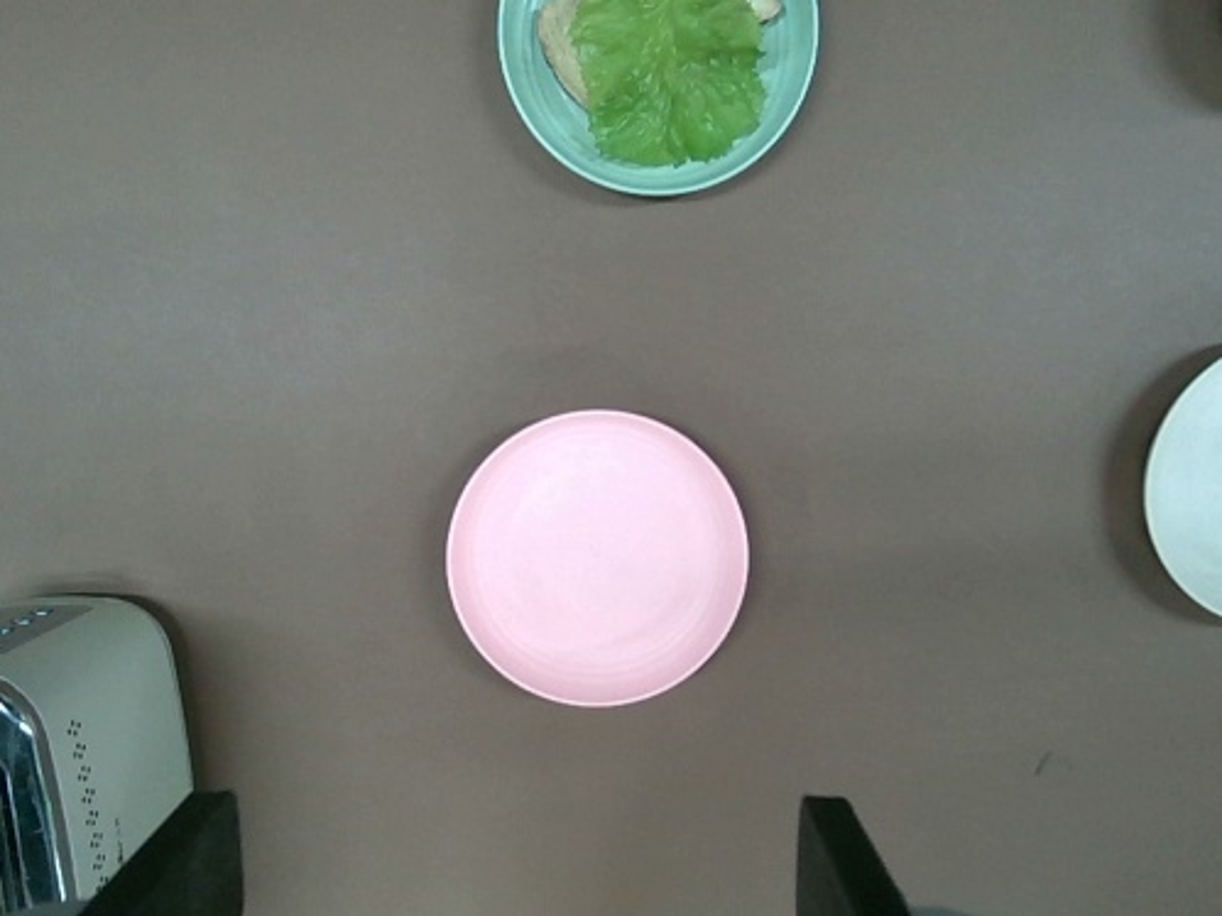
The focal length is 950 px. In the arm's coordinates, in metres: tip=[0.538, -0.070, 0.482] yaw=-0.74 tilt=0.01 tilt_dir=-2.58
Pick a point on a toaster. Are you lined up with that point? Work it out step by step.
Toaster: at (28, 716)
Where the gripper would land: (565, 519)
Gap right in the picture ≈ -0.280 m
Gap up in the picture ≈ -0.079 m
Picture right, in the arm's axes = (cos(yaw), sin(yaw)) = (cos(-0.74), sin(-0.74)) = (0.738, -0.674)
Picture up, in the arm's axes = (-sin(yaw), cos(yaw)) = (0.674, 0.738)
Move = gap right × picture right + gap up × picture up = -0.280 × (0.738, -0.674) + (-0.079) × (0.674, 0.738) = (-0.260, 0.130) m
Target = tip + move = (0.538, -0.070) + (-0.260, 0.130) = (0.278, 0.060) m
Distance to move = √((-0.260)² + 0.130²) = 0.291 m
Lined up (within 0.02 m)? 0.291 ≥ 0.02, so no
